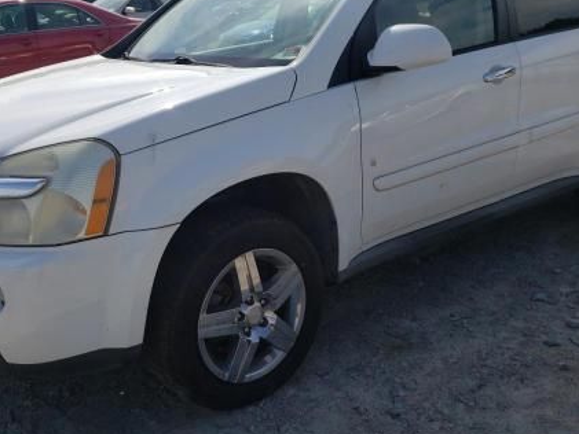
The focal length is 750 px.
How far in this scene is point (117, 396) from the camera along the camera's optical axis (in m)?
3.01

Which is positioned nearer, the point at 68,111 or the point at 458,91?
the point at 68,111

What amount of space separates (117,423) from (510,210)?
219cm

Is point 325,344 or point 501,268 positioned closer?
point 325,344

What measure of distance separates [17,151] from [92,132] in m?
0.25

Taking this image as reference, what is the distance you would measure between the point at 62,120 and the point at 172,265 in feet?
2.12

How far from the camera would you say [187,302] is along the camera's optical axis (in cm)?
256

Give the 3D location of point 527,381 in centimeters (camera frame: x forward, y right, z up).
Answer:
(304, 95, -65)

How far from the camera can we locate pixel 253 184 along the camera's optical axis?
2875mm

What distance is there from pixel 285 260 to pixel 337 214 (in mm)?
309

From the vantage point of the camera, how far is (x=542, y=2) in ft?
12.8

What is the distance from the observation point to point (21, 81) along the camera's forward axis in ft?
11.0

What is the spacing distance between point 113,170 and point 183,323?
0.58 metres

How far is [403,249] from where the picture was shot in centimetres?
332

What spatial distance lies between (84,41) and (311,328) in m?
7.78

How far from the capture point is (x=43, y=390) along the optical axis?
3.03 m

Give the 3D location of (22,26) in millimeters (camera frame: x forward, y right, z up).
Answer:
(9373, -3421, 2441)

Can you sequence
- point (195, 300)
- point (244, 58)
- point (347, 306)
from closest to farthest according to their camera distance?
point (195, 300), point (244, 58), point (347, 306)

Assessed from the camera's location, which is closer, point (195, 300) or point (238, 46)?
point (195, 300)

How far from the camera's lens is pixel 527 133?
12.4ft

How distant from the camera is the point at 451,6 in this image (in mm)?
3492

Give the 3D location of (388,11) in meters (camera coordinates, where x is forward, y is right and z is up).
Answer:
(3.21, 0.43, 0.89)

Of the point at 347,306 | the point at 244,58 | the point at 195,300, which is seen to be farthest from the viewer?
the point at 347,306
